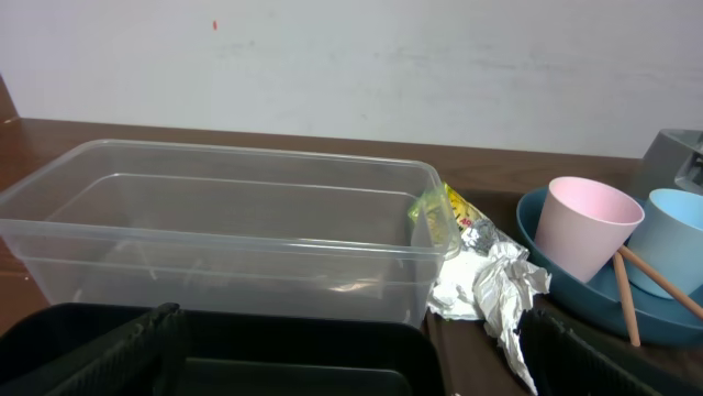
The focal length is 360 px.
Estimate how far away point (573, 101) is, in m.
0.58
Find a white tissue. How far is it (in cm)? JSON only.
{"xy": [487, 287], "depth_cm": 27.9}
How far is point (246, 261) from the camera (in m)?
0.23
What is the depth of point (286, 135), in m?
0.61
